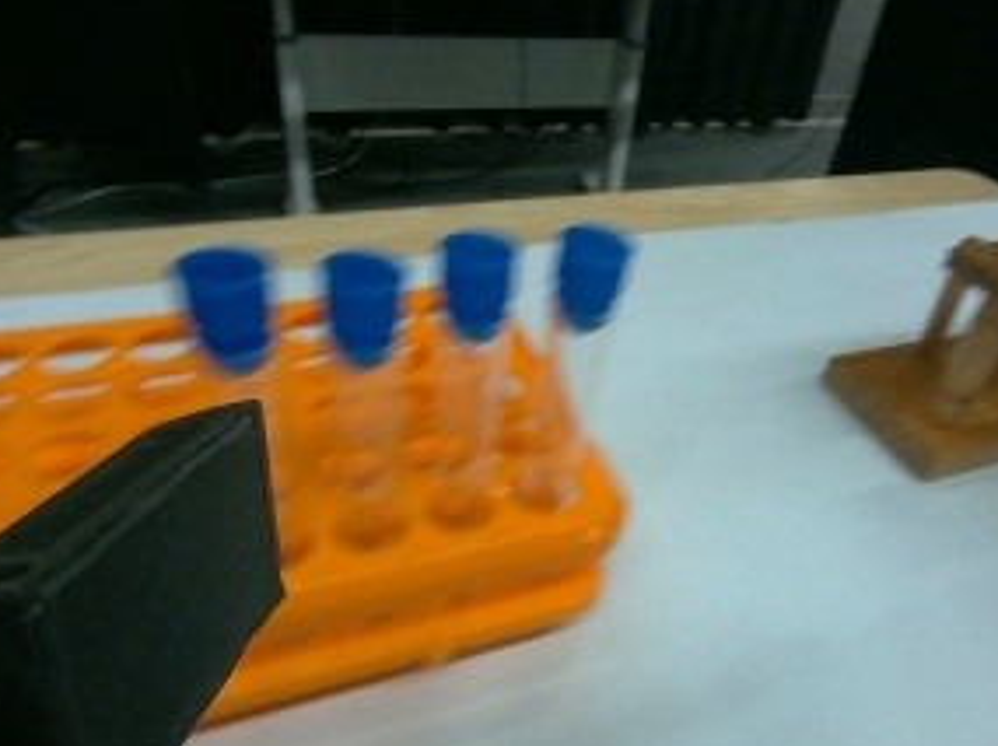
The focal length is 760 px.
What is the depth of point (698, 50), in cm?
231.5
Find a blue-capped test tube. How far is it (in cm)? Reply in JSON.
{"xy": [597, 246], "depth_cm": 15.8}
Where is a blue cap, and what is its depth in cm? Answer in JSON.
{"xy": [222, 271], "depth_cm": 13.1}
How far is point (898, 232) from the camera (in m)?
0.486
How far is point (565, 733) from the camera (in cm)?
20.0
